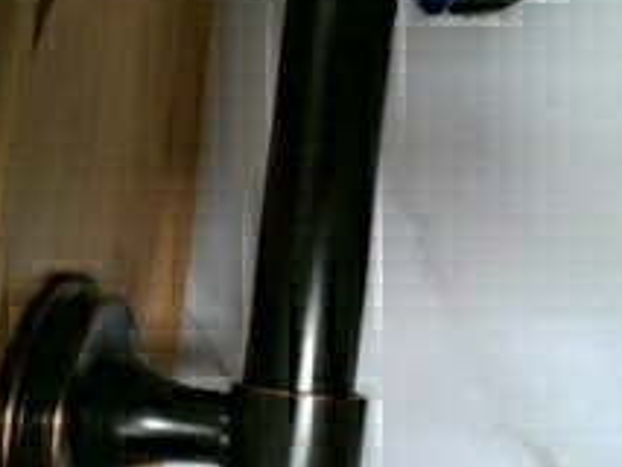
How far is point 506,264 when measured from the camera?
24.5 cm

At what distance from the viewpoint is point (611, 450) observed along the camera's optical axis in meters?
0.239

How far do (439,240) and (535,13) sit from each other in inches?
2.68

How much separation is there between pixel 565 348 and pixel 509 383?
1.7cm

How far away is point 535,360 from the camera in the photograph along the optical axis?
242 mm

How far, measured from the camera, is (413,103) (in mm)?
251

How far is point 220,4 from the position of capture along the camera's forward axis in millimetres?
257

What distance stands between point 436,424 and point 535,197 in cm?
6.7

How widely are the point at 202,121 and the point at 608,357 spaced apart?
12.7 centimetres

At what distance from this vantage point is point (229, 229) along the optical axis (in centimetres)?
25.1

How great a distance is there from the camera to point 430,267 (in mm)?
247

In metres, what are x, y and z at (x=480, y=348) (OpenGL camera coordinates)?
(0.045, -0.031, -0.244)

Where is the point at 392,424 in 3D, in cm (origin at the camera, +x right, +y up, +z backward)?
(2.2, -5.1, -24.4)

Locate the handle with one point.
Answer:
(313,252)

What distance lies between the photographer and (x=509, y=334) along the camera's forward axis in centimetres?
24.4
